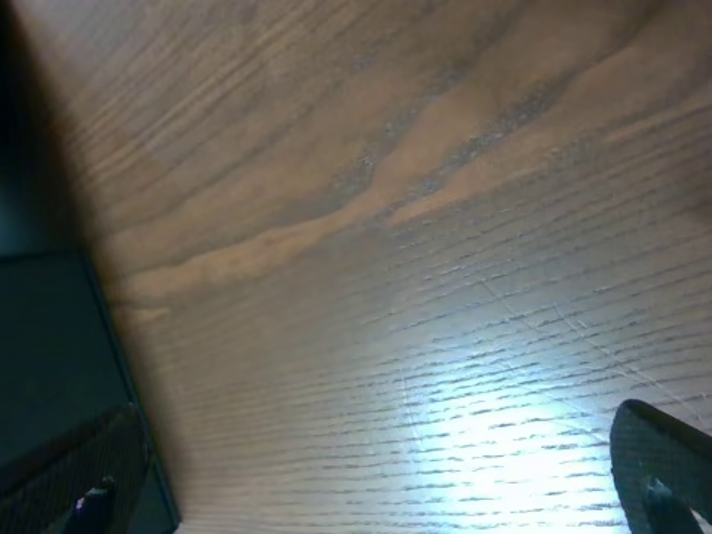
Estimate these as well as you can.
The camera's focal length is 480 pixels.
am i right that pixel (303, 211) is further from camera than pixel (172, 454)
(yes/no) No
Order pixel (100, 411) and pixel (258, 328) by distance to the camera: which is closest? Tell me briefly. Pixel (258, 328), it seems.
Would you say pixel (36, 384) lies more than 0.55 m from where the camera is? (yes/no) No
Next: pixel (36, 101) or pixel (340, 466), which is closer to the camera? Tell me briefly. pixel (340, 466)
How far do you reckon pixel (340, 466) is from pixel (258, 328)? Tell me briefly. It comes to 0.072 m.
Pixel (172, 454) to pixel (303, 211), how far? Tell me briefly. Around 0.175 m, point to point.
